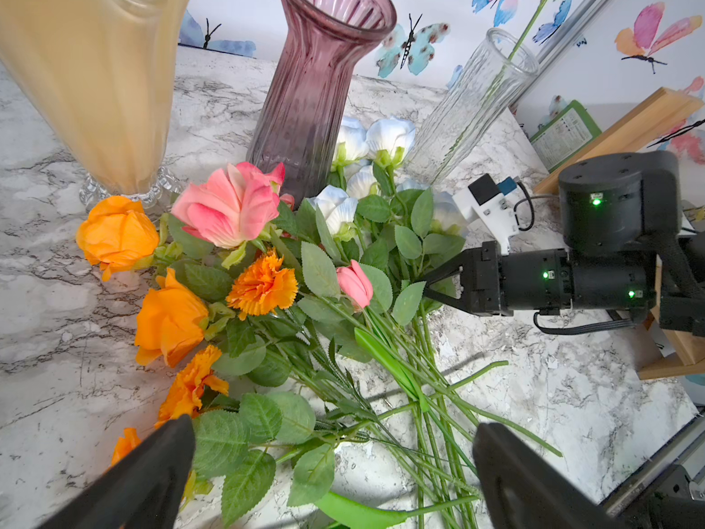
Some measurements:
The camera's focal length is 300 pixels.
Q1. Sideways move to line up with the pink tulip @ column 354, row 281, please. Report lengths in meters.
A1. Right by 0.019 meters.

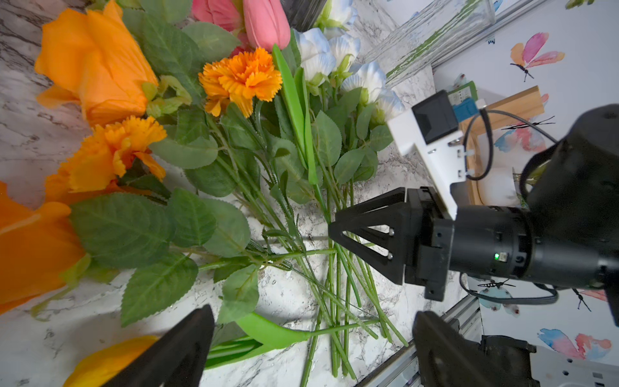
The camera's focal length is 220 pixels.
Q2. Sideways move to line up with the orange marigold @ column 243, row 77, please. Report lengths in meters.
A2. Left by 0.052 meters.

